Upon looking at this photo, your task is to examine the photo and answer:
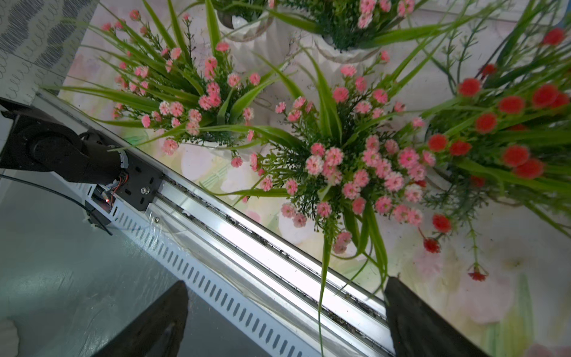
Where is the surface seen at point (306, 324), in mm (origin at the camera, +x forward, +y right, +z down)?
(263, 27, 173)

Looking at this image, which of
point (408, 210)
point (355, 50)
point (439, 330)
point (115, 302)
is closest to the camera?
point (439, 330)

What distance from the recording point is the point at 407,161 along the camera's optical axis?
11.9 centimetres

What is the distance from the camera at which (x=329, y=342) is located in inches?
10.07

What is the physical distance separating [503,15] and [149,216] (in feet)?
1.821

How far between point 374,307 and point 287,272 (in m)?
0.112

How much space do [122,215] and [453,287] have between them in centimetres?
48.9

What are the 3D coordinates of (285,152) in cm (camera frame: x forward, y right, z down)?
(16.8, 0.0, -2.0)

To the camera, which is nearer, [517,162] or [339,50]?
[517,162]

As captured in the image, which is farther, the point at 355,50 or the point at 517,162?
the point at 355,50

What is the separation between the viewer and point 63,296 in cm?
36.2

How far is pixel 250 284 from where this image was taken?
28.5 centimetres

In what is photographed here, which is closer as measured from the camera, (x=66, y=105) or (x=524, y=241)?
(x=524, y=241)

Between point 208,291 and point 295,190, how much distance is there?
0.800 ft

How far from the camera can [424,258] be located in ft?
0.806

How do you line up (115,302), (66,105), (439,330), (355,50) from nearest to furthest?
(439,330)
(355,50)
(115,302)
(66,105)

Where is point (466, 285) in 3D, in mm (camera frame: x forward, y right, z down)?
(231, 203, 111)

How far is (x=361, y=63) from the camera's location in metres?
0.190

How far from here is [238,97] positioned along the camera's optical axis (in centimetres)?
17.1

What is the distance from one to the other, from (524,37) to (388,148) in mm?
114

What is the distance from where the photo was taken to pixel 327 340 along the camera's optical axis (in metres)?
0.256

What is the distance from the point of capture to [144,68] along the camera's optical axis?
17.0 centimetres

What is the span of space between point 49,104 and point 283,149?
587 millimetres
